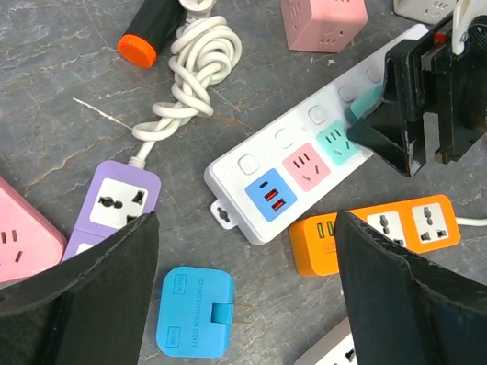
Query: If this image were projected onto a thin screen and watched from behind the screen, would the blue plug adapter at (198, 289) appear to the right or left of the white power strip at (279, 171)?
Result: Right.
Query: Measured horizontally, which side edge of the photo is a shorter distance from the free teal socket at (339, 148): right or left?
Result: Right.
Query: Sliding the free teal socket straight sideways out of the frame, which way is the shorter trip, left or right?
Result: Right.
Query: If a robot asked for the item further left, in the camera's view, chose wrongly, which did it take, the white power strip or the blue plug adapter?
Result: The white power strip.
